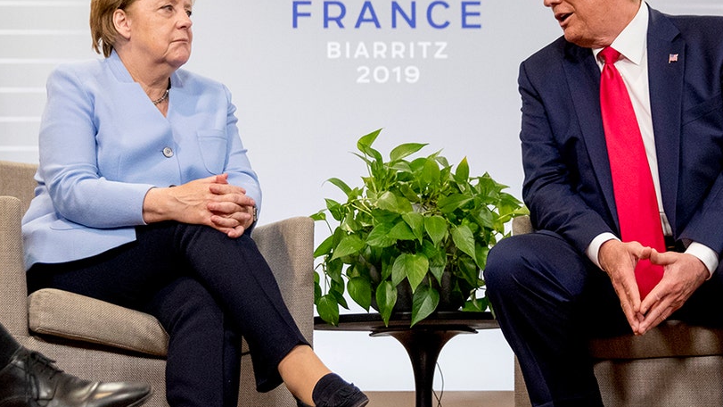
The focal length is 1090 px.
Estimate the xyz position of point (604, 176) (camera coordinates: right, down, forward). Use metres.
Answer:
(0.50, -0.06, 2.25)

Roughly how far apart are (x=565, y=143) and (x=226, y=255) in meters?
0.76

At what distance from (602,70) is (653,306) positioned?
62 cm

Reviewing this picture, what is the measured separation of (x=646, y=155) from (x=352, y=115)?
1709 mm

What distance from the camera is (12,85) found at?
385 centimetres

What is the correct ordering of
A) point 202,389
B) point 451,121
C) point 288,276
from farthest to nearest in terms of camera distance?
point 451,121 > point 288,276 > point 202,389

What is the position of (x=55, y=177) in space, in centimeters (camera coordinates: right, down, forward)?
(-65, -6, 234)

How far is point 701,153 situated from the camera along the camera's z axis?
7.33ft

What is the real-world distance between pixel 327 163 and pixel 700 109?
176 centimetres

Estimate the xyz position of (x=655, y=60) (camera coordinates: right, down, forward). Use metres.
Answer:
(0.63, -0.31, 2.32)

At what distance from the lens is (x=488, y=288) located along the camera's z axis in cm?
213

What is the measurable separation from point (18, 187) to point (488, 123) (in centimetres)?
169

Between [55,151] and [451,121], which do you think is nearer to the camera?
[55,151]

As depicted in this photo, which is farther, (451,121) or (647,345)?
(451,121)

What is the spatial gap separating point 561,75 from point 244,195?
0.74 meters

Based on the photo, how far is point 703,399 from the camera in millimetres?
2086

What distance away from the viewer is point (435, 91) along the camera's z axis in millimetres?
3851

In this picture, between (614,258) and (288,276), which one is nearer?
(614,258)

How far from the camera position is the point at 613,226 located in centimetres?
223

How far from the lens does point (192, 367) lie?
2.05 meters

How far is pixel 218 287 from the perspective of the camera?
213cm

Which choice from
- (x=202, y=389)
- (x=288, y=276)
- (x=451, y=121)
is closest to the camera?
(x=202, y=389)

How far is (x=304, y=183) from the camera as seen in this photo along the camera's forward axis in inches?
150
